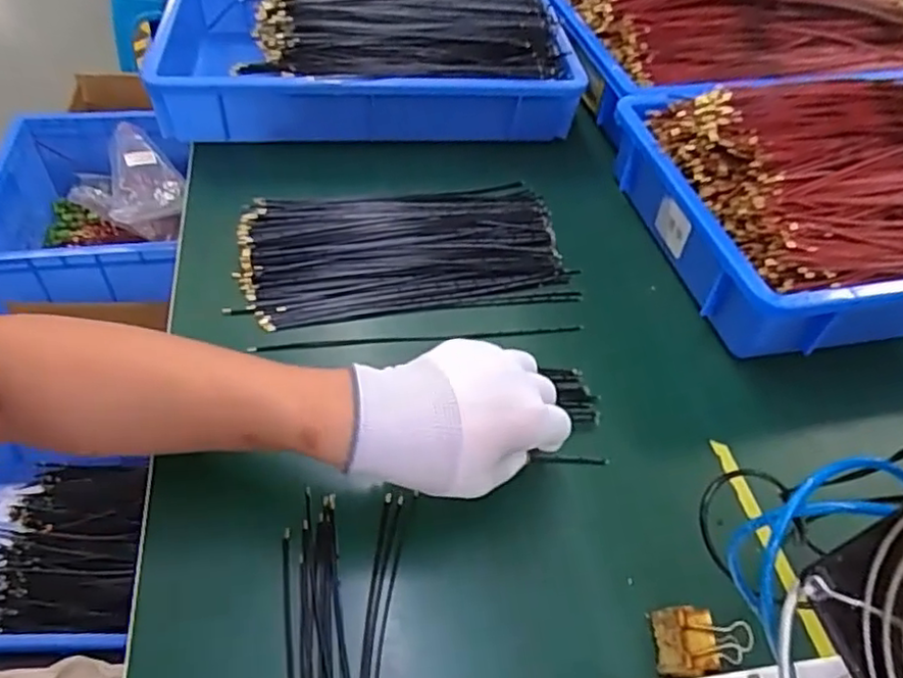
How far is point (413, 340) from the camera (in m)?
0.540
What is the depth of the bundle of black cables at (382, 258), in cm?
60.1
